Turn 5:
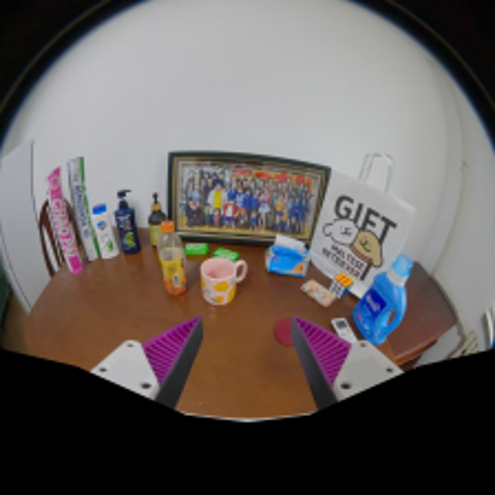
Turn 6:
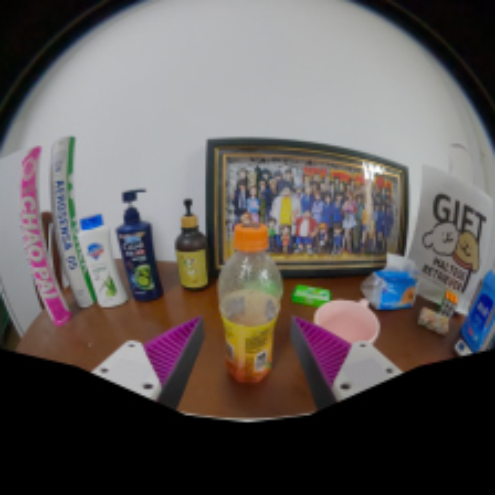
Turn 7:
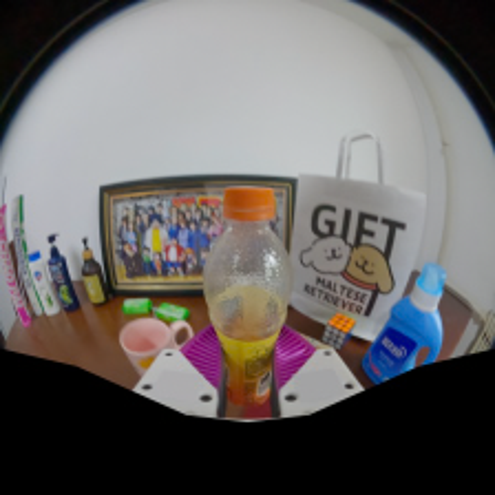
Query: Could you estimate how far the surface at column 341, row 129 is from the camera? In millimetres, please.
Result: roughly 618 mm
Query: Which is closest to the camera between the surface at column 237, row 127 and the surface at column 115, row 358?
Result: the surface at column 115, row 358
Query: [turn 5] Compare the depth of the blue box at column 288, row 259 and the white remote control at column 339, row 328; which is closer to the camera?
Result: the white remote control
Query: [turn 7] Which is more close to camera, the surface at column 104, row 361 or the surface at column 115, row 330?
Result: the surface at column 104, row 361
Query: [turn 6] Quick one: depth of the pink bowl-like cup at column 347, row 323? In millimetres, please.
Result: roughly 245 mm
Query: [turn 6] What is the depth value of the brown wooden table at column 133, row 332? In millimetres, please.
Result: roughly 291 mm
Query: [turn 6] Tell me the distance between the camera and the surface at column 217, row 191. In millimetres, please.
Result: roughly 448 mm
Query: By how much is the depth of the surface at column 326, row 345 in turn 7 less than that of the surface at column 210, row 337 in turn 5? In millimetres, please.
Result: 69 mm
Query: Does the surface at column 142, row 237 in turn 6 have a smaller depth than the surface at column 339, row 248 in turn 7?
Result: yes
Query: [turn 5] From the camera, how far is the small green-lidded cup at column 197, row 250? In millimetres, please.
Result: roughly 688 mm
